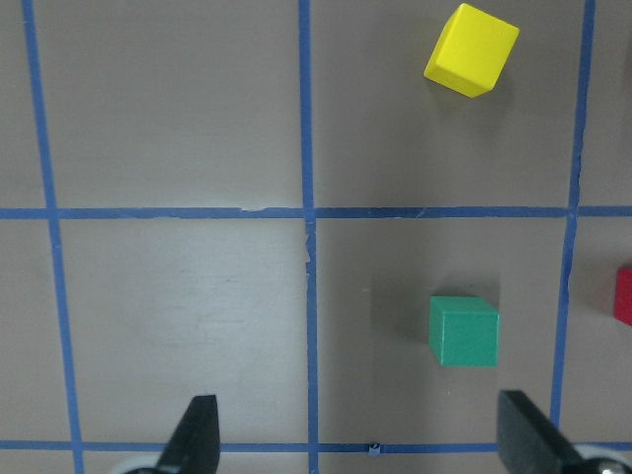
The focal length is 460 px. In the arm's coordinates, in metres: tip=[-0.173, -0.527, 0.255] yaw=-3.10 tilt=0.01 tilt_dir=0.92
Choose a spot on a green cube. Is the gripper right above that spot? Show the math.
Green cube: pixel (464, 331)
Going straight down, the gripper lands at: (335, 266)
Offset right in the picture ≈ 0.106 m
Offset up in the picture ≈ -0.049 m
Picture right, in the arm's axes = (cos(yaw), sin(yaw)) = (cos(-3.10), sin(-3.10)) = (-0.999, -0.042)
Picture up, in the arm's axes = (-sin(yaw), cos(yaw)) = (0.042, -0.999)
Move = offset right × picture right + offset up × picture up = 0.106 × (-0.999, -0.042) + (-0.049) × (0.042, -0.999) = (-0.108, 0.044) m
Goal = tip + move = (-0.173, -0.527) + (-0.108, 0.044) = (-0.281, -0.483) m
Length of the move = √((-0.108)² + 0.044²) = 0.117 m
Lined up (within 0.02 m)? 0.117 ≥ 0.02, so no
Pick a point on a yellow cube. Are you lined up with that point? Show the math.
Yellow cube: pixel (475, 43)
Going straight down, the gripper lands at: (335, 266)
Offset right in the picture ≈ 0.110 m
Offset up in the picture ≈ 0.180 m
Picture right, in the arm's axes = (cos(yaw), sin(yaw)) = (cos(-3.10), sin(-3.10)) = (-0.999, -0.042)
Picture up, in the arm's axes = (-sin(yaw), cos(yaw)) = (0.042, -0.999)
Move = offset right × picture right + offset up × picture up = 0.110 × (-0.999, -0.042) + 0.180 × (0.042, -0.999) = (-0.102, -0.184) m
Goal = tip + move = (-0.173, -0.527) + (-0.102, -0.184) = (-0.275, -0.711) m
Length of the move = √((-0.102)² + (-0.184)²) = 0.210 m
Lined up (within 0.02 m)? 0.210 ≥ 0.02, so no
